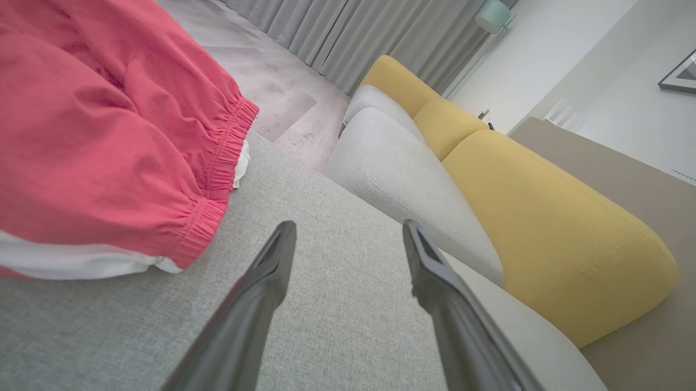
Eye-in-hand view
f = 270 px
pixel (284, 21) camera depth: 3.118 m
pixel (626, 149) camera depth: 1.274 m
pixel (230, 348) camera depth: 0.059 m
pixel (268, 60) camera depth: 2.291 m
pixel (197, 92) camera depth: 0.188 m
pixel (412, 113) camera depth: 2.733 m
